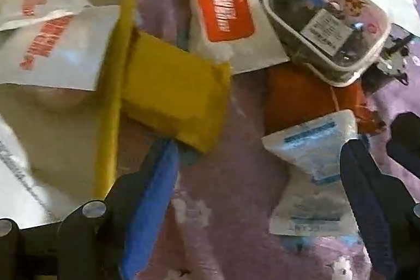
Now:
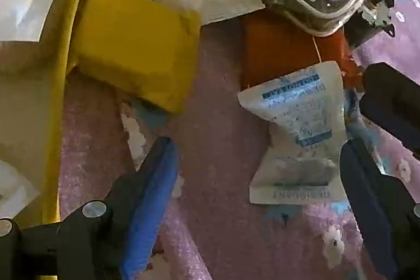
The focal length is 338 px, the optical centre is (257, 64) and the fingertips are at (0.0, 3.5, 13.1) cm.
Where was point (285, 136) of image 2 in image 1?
[303, 176]
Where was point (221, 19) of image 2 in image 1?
[249, 70]
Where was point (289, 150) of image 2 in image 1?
[306, 188]
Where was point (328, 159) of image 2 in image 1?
[340, 197]
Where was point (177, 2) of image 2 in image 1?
[210, 53]
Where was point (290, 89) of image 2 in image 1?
[309, 134]
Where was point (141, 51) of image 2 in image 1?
[178, 98]
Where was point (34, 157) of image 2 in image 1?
[86, 188]
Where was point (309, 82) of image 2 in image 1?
[326, 128]
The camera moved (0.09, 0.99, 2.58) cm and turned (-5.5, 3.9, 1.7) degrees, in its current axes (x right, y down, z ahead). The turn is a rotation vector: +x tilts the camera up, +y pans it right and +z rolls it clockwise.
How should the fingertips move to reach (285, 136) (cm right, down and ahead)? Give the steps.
In image 1: (303, 176)
Lens distortion: small
Without the rotation = (303, 176) rotated by (5.5, -3.9, -1.7) degrees = (282, 139)
Disparity in x = 282 - 285 = -3 px, too small to triangulate
Depth ≈ 18.6 cm
Right of the camera = (x - centre x) · depth / focal length = (285 - 257) · 18.6 / 338 = 1.5 cm
Down from the camera = (y - centre y) · depth / focal length = (136 - 64) · 18.6 / 338 = 4.0 cm
From the fingertips = (right, down, depth) - fingertips = (1.5, 4.0, 18.6) - (0.0, 3.5, 13.1) = (1.5, 0.5, 5.5) cm
Between the fingers? no
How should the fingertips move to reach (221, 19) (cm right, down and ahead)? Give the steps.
In image 1: (249, 70)
Lens distortion: small
Without the rotation = (249, 70) rotated by (5.5, -3.9, -1.7) degrees = (226, 38)
Disparity in y = 38 - 19 = 19 px
Pixels from centre = 38 - 64 = -26 px
Depth = (focal length · move down - pixels from centre · move ahead) / disparity = (338 · 0.99 - (-26) · 2.58) / 19 = (334.62 - (-67.08)) / 19 = 401.7 / 19 = 21.1 cm
Right of the camera = (x - centre x) · depth / focal length = (221 - 257) · 21.1 / 338 = -2.2 cm
Down from the camera = (y - centre y) · depth / focal length = (19 - 64) · 21.1 / 338 = -2.8 cm
From the fingertips = (right, down, depth) - fingertips = (-2.2, -2.8, 21.1) - (0.0, 3.5, 13.1) = (-2.2, -6.3, 8.0) cm
Between the fingers? no
